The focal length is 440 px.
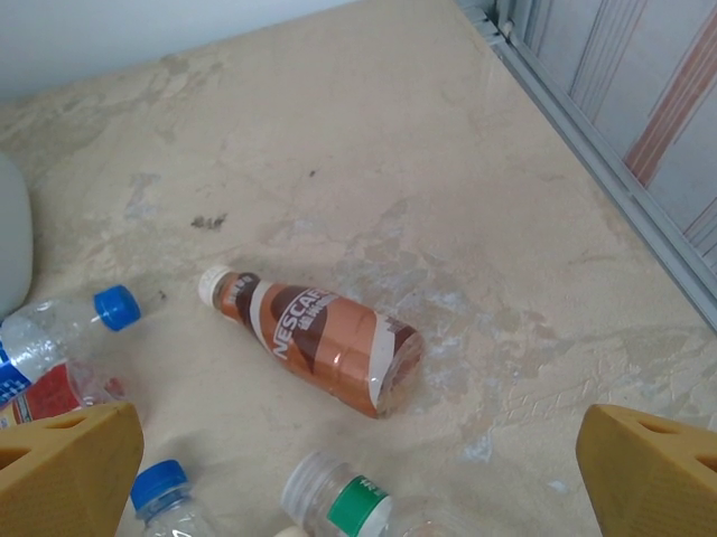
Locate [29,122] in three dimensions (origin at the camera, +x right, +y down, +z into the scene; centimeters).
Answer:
(-36.2, -15.9, 48.6)

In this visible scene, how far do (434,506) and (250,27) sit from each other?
1.761 feet

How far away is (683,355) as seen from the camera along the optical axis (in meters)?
0.28

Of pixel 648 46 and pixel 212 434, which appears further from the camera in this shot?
pixel 648 46

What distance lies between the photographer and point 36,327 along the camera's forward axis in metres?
0.29

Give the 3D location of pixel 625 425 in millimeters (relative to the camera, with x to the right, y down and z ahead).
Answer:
(48, 29, 78)

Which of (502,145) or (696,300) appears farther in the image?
(502,145)

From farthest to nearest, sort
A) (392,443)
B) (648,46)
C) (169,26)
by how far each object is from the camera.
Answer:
(169,26) > (648,46) > (392,443)

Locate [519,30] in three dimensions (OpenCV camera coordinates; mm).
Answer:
(192, -276, 514)

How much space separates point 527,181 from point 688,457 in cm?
32.5

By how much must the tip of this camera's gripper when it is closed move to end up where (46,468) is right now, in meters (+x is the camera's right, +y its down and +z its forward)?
(-0.049, -0.002, -0.026)

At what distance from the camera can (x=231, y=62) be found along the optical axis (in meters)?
0.50

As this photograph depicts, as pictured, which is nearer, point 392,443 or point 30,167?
point 392,443

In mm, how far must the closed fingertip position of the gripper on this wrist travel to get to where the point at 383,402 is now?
155

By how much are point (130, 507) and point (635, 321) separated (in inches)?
13.76

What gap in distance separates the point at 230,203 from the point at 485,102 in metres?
0.26

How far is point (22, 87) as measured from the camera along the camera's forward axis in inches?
20.10

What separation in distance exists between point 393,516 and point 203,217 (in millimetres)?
280

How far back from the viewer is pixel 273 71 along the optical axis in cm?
47.9

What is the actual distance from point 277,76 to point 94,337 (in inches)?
12.63

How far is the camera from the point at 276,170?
404 mm

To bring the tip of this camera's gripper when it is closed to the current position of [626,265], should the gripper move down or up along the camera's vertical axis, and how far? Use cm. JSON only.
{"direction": "up", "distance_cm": 3.4}

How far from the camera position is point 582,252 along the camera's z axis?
0.33 metres

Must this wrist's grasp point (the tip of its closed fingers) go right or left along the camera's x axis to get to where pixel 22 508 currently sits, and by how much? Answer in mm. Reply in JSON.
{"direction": "left", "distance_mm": 49}

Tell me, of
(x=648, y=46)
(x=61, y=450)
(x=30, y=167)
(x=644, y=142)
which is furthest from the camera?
(x=30, y=167)

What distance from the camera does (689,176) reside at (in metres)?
0.35

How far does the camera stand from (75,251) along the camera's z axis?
0.38 m
